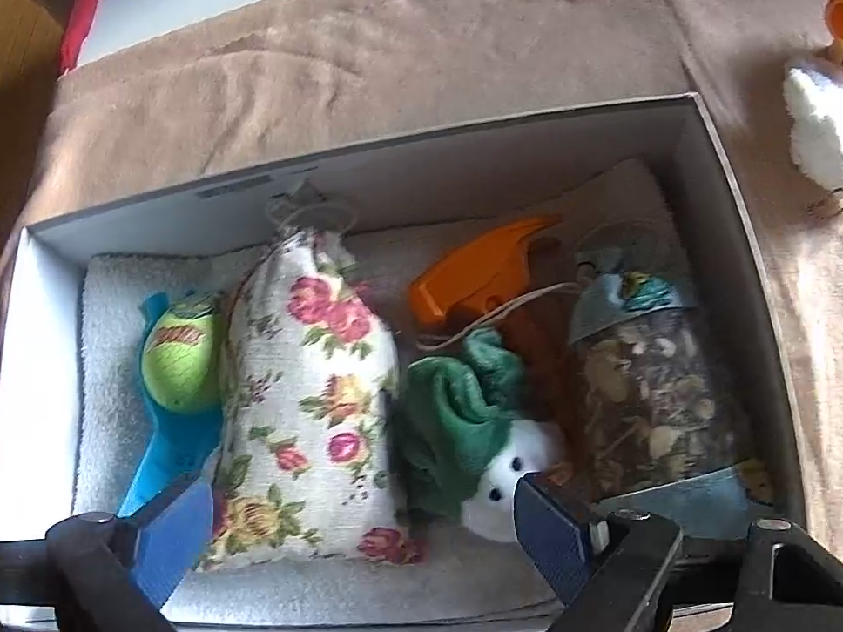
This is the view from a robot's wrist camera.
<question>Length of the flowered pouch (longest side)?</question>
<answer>14.8 centimeters</answer>
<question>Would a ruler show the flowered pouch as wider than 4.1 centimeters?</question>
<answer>Yes</answer>
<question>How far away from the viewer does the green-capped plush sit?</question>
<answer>25.4 centimeters</answer>
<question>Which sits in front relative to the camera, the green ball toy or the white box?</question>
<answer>The white box</answer>
